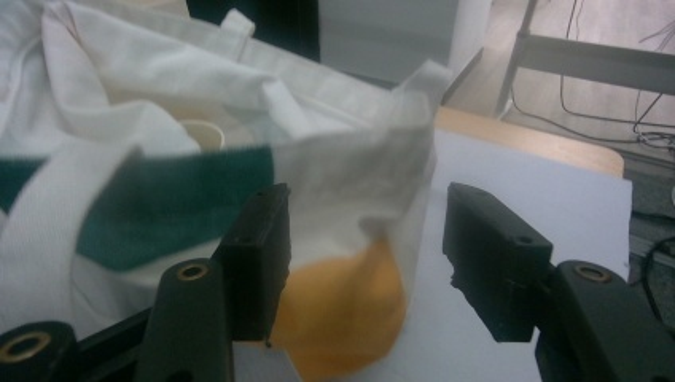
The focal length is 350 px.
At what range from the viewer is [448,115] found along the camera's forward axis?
0.515m

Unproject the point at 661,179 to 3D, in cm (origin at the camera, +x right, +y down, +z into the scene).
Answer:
(125.1, -4.4, 132.6)

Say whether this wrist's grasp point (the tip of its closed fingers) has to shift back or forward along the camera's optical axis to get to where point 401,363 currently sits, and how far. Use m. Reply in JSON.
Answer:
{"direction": "forward", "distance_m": 0.122}

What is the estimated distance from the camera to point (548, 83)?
1922 millimetres

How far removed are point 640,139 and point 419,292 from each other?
179.9cm

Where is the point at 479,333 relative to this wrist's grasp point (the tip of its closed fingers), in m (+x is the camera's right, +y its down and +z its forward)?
(0.094, 0.096, 0.135)

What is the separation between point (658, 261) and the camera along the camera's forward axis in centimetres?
106.9

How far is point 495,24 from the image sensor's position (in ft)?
8.995

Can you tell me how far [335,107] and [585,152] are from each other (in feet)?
1.155

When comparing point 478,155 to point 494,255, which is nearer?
point 494,255

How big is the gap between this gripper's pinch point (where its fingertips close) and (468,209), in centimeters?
3.6

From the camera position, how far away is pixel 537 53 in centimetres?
147.3

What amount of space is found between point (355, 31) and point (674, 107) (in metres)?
1.592

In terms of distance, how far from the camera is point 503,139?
46.3 cm

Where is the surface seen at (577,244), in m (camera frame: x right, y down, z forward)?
(0.211, 0.047, 0.302)

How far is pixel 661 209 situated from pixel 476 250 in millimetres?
1586

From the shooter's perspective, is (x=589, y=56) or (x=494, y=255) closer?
(x=494, y=255)

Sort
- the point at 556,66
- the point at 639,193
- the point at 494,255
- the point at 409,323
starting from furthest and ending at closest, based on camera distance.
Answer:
1. the point at 556,66
2. the point at 639,193
3. the point at 409,323
4. the point at 494,255

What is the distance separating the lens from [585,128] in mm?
1587

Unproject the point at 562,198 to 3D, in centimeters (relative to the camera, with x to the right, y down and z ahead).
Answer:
(22.6, 0.8, 34.5)

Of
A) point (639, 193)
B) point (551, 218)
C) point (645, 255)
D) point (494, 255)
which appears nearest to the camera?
point (494, 255)

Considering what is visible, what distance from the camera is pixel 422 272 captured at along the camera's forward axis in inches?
11.24

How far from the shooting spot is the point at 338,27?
1.845 metres

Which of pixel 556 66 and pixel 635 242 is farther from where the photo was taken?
pixel 556 66

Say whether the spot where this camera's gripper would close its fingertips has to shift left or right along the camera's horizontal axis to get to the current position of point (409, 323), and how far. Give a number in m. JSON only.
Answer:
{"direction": "right", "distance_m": 0.045}

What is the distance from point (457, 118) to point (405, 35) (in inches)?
53.23

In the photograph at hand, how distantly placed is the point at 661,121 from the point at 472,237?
2124 mm
